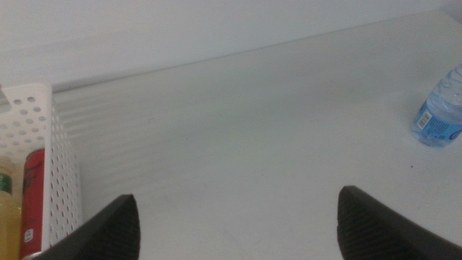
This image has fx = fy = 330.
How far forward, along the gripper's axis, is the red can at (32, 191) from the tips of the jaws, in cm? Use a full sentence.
The forward distance from the fingertips along the gripper's pointing direction to the red can at (32, 191) is 23.9 centimeters.
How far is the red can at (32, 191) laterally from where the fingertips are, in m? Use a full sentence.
Measured sideways from the fingers, the position of the red can at (32, 191) is 0.240 meters left.
